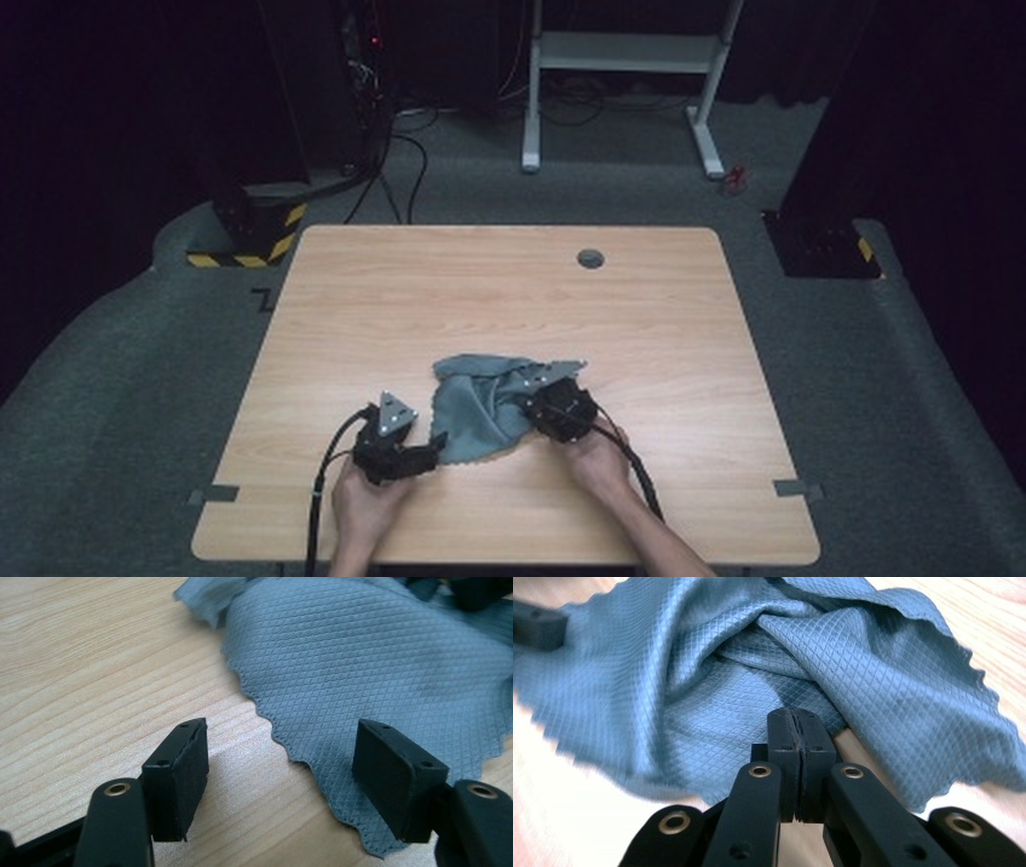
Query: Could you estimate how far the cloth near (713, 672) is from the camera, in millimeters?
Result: It's roughly 108 millimetres from the lens.
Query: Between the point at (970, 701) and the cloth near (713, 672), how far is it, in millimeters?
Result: Approximately 100 millimetres.
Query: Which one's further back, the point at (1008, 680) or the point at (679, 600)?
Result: The point at (1008, 680), by depth.
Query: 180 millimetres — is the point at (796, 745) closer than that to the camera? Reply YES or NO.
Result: YES.
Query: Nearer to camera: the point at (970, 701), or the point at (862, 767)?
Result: Going with the point at (862, 767).
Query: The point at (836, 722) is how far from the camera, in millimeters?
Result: Maybe 99 millimetres.
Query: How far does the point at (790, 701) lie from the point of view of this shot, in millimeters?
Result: The point at (790, 701) sits about 104 millimetres away.
